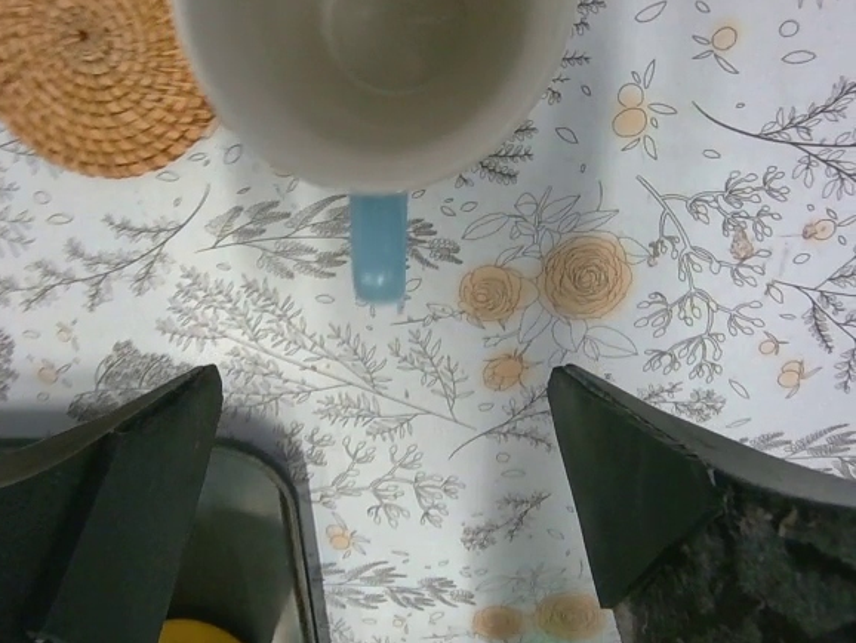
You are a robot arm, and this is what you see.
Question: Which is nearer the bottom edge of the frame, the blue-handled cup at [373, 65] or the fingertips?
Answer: the fingertips

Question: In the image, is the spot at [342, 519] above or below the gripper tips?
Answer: below

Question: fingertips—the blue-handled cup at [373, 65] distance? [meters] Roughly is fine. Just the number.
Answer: 0.13

